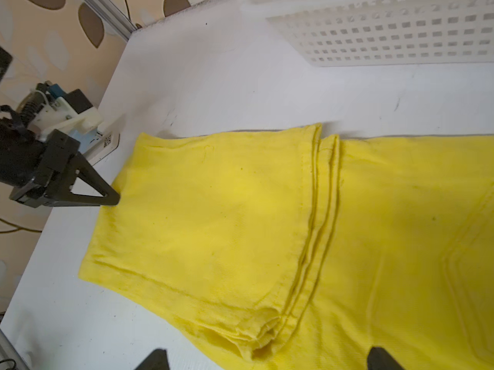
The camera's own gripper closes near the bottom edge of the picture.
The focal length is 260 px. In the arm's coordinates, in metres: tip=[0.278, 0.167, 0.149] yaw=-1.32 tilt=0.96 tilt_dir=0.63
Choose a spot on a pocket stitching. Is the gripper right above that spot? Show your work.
Pocket stitching: pixel (468, 231)
Spot straight below the gripper: (341, 352)
Gap right in the picture ≈ 0.098 m
Gap up in the picture ≈ 0.077 m
Picture right, in the arm's axes = (cos(yaw), sin(yaw)) = (cos(-1.32), sin(-1.32)) = (0.248, -0.969)
Picture up, in the arm's axes = (-sin(yaw), cos(yaw)) = (0.969, 0.248)
Move = gap right · picture right + gap up · picture up = 0.098 · (0.248, -0.969) + 0.077 · (0.969, 0.248) = (0.099, -0.076) m
New position = tip + move = (0.278, 0.167) + (0.099, -0.076) = (0.377, 0.091) m
Distance to move = √(0.099² + (-0.076)²) = 0.125 m
Lined up (within 0.02 m)? 0.125 ≥ 0.02, so no
